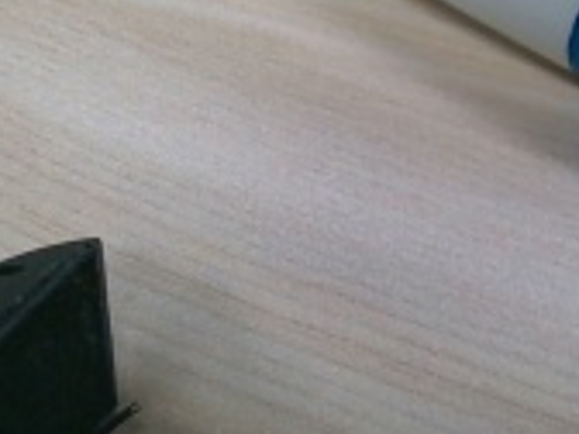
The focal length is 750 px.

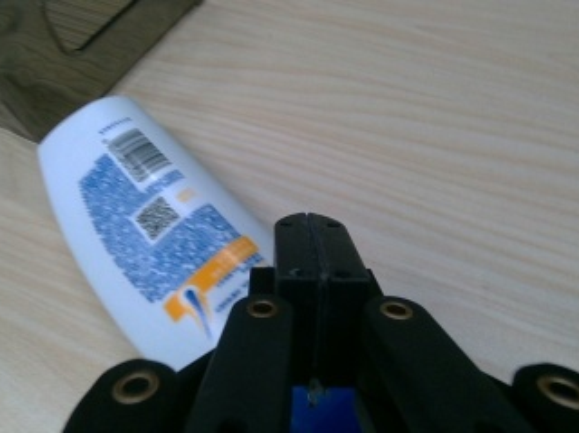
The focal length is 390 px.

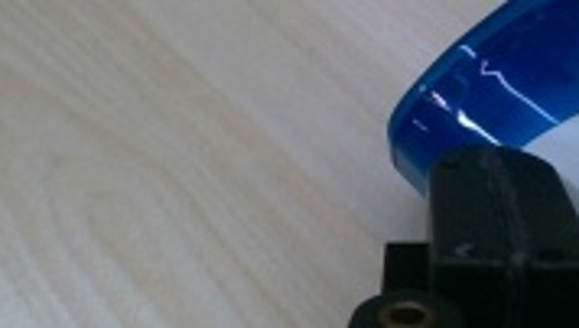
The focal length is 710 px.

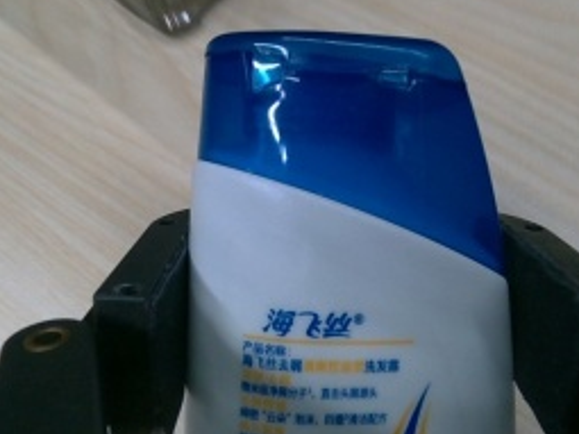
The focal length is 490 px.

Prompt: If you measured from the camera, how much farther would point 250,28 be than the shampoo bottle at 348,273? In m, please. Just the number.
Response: 0.106

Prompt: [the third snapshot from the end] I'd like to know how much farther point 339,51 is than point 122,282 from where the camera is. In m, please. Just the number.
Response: 0.101

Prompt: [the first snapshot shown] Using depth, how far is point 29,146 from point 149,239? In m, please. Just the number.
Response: 0.026

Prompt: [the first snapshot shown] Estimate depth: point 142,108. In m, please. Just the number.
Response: 0.120

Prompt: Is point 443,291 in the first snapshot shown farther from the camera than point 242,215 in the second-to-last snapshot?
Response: No

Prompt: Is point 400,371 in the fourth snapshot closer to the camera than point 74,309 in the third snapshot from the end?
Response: Yes

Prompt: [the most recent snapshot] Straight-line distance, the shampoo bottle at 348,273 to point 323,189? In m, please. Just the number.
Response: 0.013

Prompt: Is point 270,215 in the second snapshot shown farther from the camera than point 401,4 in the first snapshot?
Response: Yes

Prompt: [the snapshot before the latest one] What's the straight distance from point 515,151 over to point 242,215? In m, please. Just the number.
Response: 0.063

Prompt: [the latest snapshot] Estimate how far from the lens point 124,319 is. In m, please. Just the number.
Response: 0.069

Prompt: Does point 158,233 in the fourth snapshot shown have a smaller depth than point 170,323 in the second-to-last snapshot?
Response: Yes

